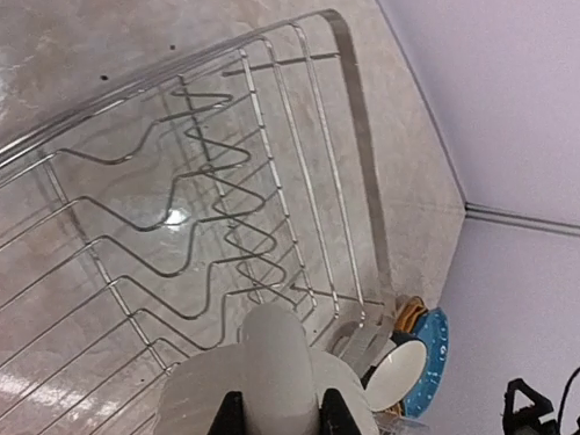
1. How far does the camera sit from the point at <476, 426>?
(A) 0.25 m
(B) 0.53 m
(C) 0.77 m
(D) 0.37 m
C
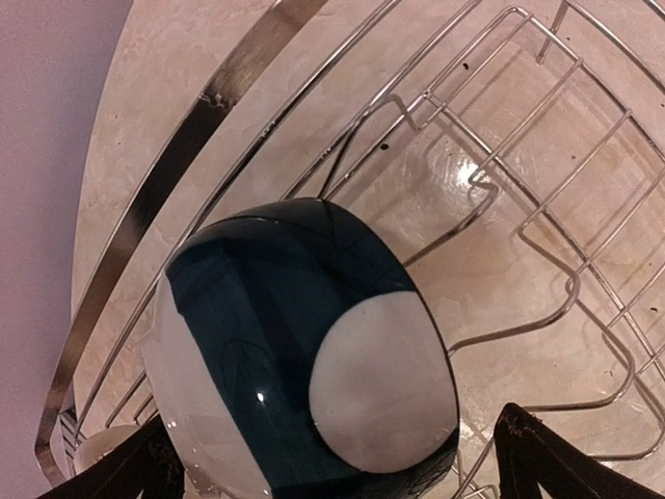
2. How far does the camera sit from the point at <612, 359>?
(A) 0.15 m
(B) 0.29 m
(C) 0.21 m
A
